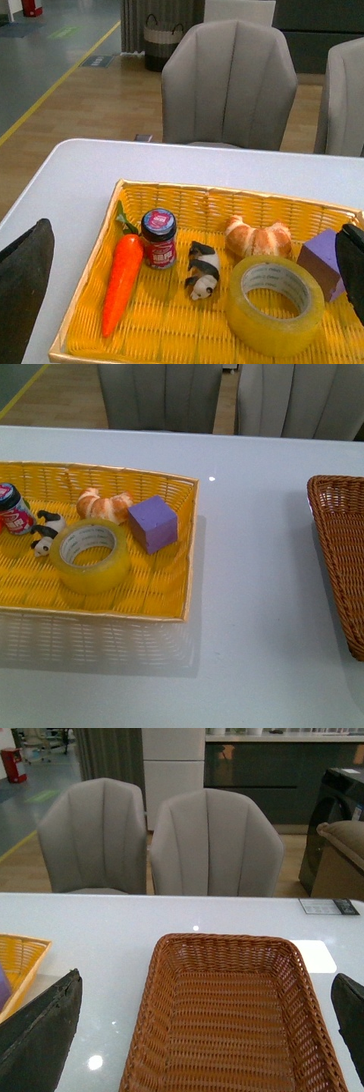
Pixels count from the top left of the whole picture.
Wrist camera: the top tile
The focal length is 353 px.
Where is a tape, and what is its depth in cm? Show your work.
Location: (269, 337)
Edge pixels: (225, 300), (323, 313)
Apparent size = sqrt((323 - 225)**2 + (313 - 300)**2) = 99 px
Actual size ~ 10.8 cm
Depth = focal length * actual size / apparent size = 353 * 10.8 / 99 = 38.5 cm
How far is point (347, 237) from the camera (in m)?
0.093
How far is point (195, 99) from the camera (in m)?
1.081
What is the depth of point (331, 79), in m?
0.956
